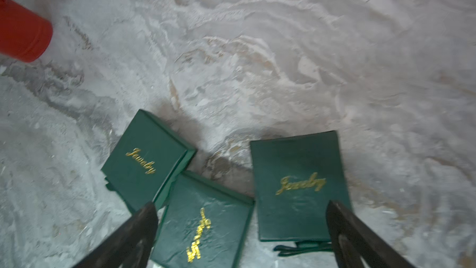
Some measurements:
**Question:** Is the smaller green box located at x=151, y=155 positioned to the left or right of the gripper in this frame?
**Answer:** Left

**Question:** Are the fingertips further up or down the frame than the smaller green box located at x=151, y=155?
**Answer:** Down

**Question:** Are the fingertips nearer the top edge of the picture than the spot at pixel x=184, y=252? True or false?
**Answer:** True

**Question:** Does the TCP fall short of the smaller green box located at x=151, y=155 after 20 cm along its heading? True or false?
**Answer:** False

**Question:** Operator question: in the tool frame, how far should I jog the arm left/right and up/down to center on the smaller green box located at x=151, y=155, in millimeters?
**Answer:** Left by 111 mm, down by 49 mm

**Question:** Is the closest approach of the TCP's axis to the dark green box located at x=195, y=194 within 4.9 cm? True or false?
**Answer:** False

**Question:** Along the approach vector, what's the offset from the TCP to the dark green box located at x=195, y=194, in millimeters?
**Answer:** ~71 mm

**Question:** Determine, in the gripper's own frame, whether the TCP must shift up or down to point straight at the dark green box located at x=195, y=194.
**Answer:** Down

